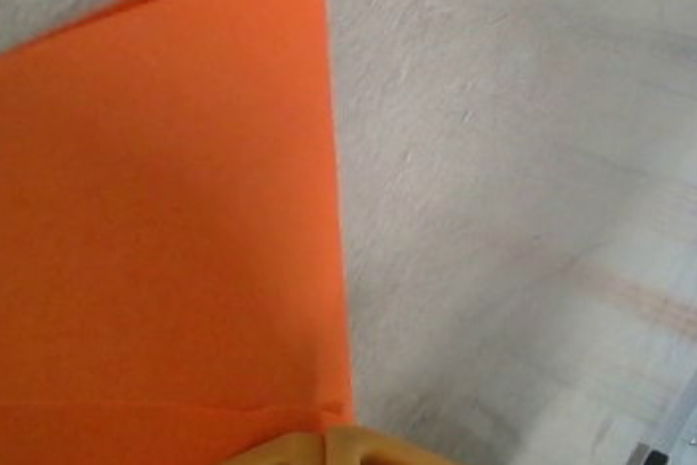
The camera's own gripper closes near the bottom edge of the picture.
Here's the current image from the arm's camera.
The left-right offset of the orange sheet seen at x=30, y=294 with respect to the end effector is 21 mm left.
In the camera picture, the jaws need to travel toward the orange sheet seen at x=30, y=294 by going up.
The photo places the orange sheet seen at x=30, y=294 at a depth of 56 mm.
